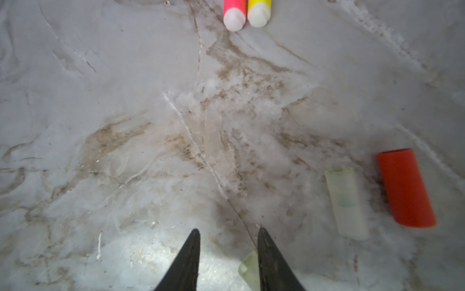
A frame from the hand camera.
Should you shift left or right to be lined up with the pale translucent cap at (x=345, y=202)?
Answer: right
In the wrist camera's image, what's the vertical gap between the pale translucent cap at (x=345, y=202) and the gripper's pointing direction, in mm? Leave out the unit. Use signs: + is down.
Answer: -14
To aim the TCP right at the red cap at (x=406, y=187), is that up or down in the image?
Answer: up
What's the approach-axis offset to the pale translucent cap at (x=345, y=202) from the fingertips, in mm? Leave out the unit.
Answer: 11
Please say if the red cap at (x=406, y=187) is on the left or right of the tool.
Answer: right
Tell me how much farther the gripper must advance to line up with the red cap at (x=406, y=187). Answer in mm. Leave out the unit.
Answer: 6
